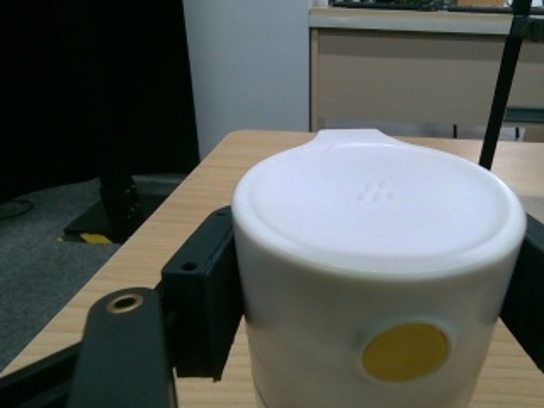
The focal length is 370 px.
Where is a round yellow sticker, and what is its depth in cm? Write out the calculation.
Pixel: (405, 352)
Edge pixels: (364, 352), (447, 352)
Size in the image = 447 - 364 = 83 px
Actual size ≈ 1.6 cm
Depth = focal length · actual size / size in the image = 370 · 1.6 / 83 = 7.1 cm
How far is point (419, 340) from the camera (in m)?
0.065
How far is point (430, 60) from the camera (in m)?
1.400
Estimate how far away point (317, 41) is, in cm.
140.4
